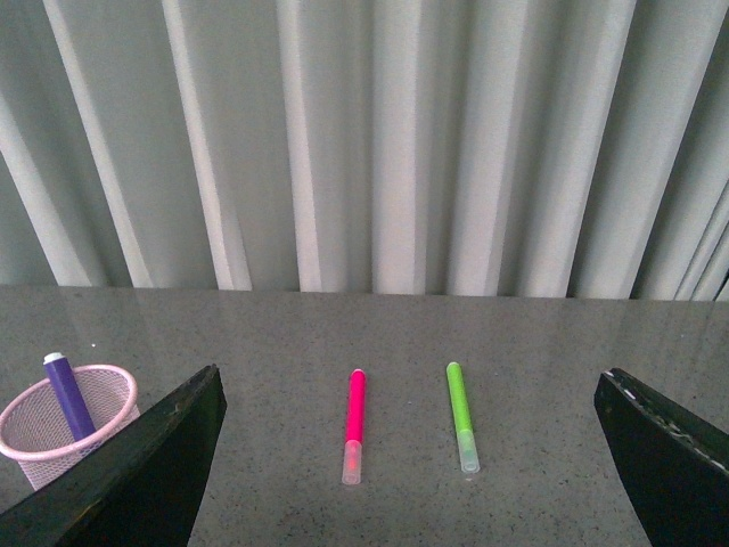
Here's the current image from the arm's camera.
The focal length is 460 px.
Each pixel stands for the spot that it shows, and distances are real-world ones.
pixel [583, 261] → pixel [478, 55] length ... 32.3 centimetres
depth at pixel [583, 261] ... 64.6 centimetres
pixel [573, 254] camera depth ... 62.7 centimetres
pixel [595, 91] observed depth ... 50.0 centimetres
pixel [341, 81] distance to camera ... 54.1 centimetres
